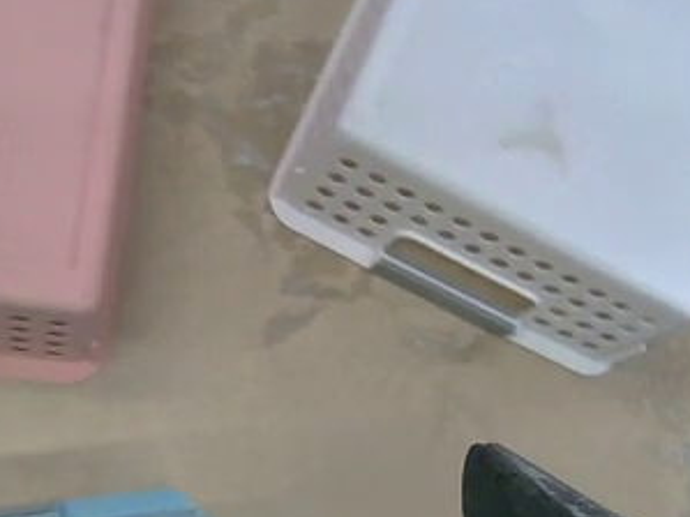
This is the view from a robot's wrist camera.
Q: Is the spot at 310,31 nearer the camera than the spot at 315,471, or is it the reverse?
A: The spot at 315,471.
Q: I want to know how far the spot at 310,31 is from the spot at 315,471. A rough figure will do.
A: 9 inches.
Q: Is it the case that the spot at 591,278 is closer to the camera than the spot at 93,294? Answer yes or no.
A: No.
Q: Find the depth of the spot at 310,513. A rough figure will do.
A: 17 inches.
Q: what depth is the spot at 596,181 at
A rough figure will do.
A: 17 inches.
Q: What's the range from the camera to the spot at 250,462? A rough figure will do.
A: 16 inches.
